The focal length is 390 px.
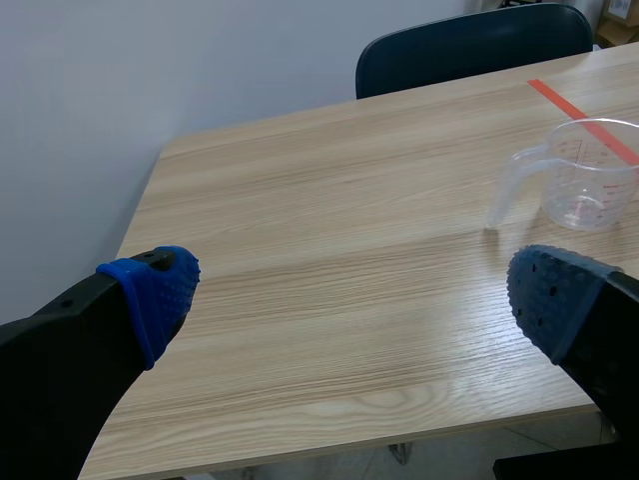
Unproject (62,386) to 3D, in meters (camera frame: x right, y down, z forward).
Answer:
(-0.047, 0.025, 0.070)

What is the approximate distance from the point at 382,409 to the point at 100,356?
0.886 ft

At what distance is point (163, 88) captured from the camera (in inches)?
26.81

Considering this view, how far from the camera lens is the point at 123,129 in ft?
2.085

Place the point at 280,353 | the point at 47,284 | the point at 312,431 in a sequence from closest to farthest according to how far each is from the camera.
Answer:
the point at 312,431 < the point at 280,353 < the point at 47,284

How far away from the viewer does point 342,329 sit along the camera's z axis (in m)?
0.369

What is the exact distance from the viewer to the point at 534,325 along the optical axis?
0.096 metres

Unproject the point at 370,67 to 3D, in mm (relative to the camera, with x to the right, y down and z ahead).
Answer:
(89, -332, 720)

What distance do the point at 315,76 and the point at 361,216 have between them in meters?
0.704

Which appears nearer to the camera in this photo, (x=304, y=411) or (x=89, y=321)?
(x=89, y=321)

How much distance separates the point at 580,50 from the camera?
71.0 centimetres

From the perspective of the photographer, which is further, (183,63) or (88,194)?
(183,63)

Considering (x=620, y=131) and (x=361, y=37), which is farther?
(x=361, y=37)

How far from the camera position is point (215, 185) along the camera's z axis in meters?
0.589

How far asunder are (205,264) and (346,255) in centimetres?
16.9

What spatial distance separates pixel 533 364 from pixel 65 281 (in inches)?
24.95

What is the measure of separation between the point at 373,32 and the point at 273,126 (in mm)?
765

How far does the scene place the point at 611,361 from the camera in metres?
0.076

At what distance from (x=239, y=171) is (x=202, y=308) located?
0.863ft

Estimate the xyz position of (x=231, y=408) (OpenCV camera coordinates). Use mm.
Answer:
(-77, 136, 330)

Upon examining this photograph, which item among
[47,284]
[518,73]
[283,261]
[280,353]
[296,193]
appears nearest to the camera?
[280,353]

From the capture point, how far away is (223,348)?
37.6 centimetres

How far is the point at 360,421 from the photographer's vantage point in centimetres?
30.5
